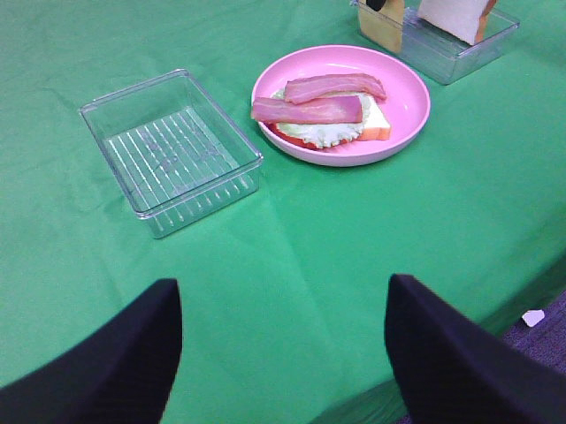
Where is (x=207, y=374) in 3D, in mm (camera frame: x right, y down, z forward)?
(-59, 144, 348)

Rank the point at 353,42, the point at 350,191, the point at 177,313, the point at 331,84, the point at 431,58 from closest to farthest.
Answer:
1. the point at 177,313
2. the point at 350,191
3. the point at 331,84
4. the point at 431,58
5. the point at 353,42

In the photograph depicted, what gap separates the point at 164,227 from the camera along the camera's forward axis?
425 mm

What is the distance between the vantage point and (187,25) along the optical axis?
701 mm

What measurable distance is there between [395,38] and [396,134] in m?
0.177

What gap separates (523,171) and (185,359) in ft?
1.296

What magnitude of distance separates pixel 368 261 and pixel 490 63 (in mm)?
377

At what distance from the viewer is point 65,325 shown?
377 mm

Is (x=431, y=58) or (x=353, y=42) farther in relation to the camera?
(x=353, y=42)

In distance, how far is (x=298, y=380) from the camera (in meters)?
0.343

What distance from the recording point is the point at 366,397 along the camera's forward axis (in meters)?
0.345

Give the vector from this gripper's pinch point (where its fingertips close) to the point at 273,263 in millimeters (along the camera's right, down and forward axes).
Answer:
(-7, 35, 290)

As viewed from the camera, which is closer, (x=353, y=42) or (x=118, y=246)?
(x=118, y=246)

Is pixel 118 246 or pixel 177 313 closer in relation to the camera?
pixel 177 313

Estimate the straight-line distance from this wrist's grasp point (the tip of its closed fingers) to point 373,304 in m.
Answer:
0.282

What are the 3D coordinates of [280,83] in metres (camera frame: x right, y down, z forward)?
(-0.001, -0.143, 0.570)

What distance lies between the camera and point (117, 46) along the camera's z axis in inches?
26.21

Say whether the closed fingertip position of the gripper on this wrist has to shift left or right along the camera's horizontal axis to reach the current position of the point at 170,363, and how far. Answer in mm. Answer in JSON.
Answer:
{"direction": "left", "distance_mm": 28}

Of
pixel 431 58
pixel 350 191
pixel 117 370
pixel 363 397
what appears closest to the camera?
pixel 117 370

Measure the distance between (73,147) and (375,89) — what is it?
370 millimetres

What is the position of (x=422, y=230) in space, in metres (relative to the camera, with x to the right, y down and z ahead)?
(0.139, 0.038, 0.431)

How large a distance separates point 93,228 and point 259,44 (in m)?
0.371

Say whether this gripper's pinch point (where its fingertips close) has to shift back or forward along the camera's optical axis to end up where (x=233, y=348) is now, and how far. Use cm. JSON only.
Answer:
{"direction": "forward", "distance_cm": 24.0}

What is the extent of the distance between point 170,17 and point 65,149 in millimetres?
318

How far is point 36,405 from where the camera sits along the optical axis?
63mm

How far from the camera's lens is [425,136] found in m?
0.518

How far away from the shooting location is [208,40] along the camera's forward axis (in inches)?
26.40
